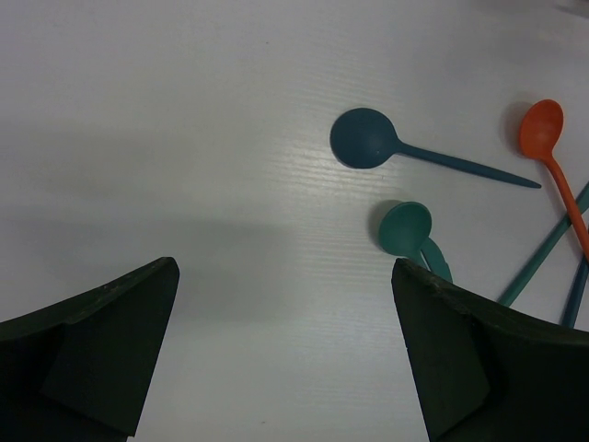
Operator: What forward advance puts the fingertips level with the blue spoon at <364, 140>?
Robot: I'd say 4.6 in.
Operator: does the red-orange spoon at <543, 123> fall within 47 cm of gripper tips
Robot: yes
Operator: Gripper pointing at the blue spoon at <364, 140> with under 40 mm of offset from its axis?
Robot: no
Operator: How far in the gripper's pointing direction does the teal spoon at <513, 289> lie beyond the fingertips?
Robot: That'd be 2.4 in.
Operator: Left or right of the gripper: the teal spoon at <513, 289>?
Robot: Easy: right.
